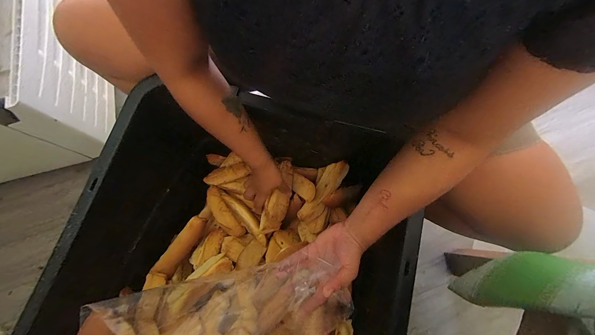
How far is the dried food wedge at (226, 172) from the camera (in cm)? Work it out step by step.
Opposite edges: (203, 181), (250, 168)
True size ≈ 11.3 cm
Size in the image = √((250 − 203)² + (181 − 168)²) = 49 px
Focal length ≈ 250 px
Depth = focal length × true size ÷ size in the image = 250 × 11.3 ÷ 49 = 57.7 cm
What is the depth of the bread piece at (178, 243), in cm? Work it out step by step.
Opposite edges: (203, 218), (160, 274)
True size ≈ 14.8 cm
Size in the image = √((203 − 160)² + (274 − 218)²) = 71 px
Depth = focal length × true size ÷ size in the image = 250 × 14.8 ÷ 71 = 52.1 cm
